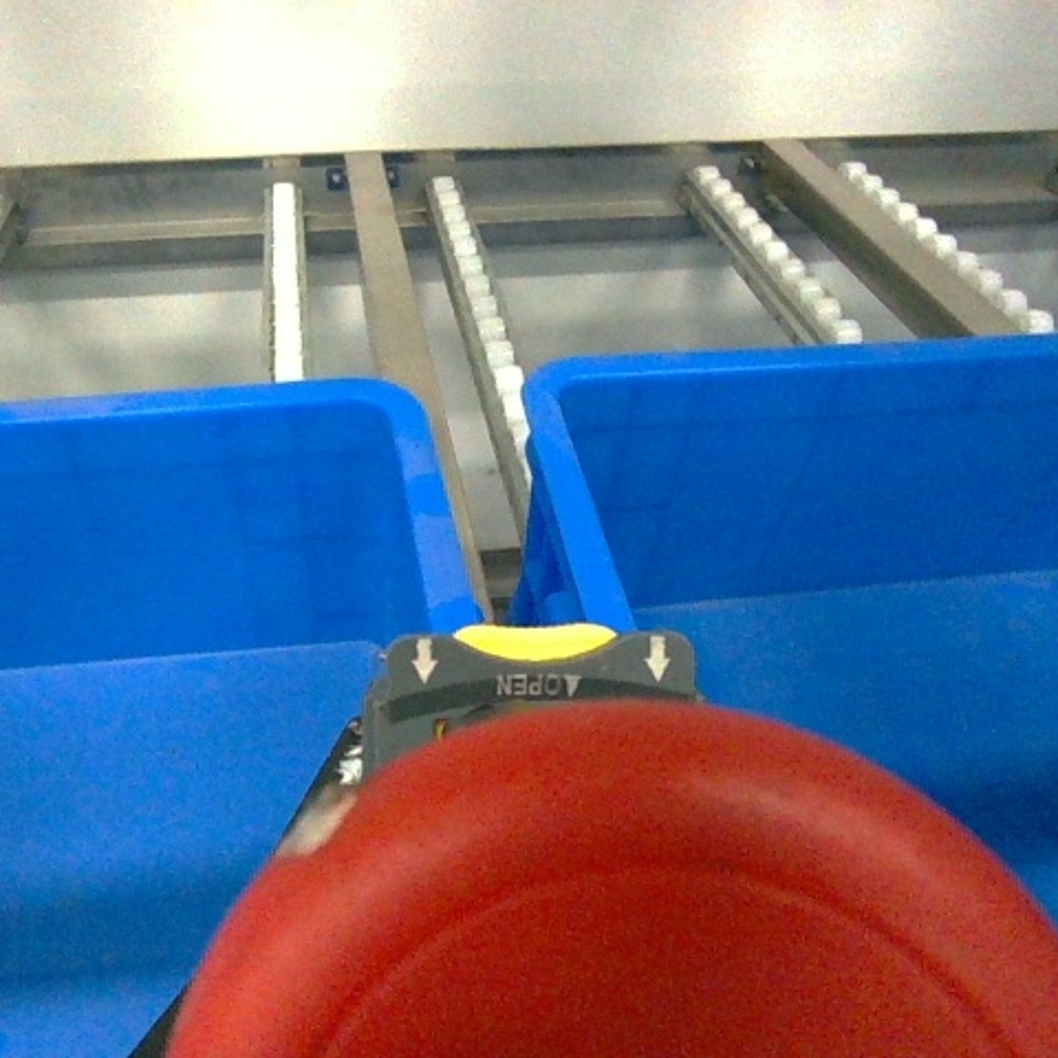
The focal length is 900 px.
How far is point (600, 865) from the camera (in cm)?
7.0
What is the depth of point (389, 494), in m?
0.380
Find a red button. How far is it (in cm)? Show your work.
Position in the image: (631, 904)
Endpoints: (256, 879), (1015, 879)
Span in the image = 1015 - 256 = 759 px
Physical span ~ 6.3 cm
Distance = focal length * physical span / span in the image = 900 * 6.3 / 759 = 7.5 cm
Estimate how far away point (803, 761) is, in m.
0.078
